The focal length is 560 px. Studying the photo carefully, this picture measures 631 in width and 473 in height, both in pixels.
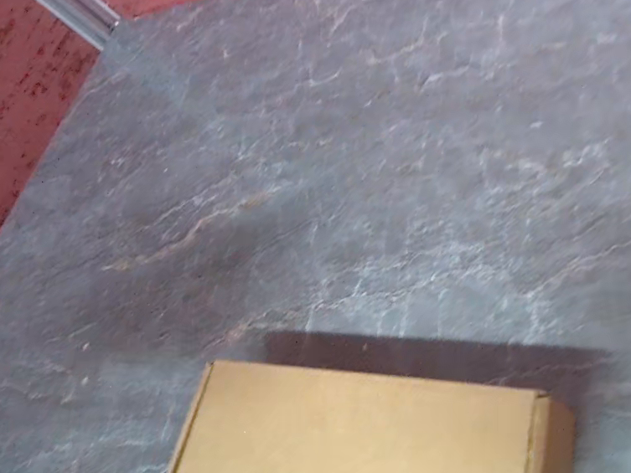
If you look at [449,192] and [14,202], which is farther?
[14,202]

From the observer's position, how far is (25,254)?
0.646 meters

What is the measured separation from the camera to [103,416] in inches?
17.99

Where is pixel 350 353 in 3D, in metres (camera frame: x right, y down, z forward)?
(0.023, 0.064, 0.340)

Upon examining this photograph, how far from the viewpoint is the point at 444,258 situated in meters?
0.324

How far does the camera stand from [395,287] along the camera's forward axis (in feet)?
1.114

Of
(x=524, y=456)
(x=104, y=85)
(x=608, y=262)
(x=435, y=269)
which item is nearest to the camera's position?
(x=524, y=456)

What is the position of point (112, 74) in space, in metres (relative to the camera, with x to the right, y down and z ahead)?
(-0.212, -0.171, 0.727)

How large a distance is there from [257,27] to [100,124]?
207 mm

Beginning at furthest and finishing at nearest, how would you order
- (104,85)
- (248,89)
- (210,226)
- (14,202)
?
1. (14,202)
2. (104,85)
3. (248,89)
4. (210,226)

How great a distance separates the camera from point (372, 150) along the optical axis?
404mm

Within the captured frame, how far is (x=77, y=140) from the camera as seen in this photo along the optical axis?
0.701 meters

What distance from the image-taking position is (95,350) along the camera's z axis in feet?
1.639

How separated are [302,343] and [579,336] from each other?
0.174m

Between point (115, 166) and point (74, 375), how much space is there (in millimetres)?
202

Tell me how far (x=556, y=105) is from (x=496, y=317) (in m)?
0.129

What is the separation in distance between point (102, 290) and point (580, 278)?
398mm

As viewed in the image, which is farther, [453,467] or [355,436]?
[355,436]

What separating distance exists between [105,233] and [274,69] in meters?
0.201

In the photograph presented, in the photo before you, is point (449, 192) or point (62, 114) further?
point (62, 114)

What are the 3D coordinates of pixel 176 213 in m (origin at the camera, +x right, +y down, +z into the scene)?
(-0.105, -0.018, 0.519)

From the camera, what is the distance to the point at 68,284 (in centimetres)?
57.2

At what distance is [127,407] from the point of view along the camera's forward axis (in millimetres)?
445
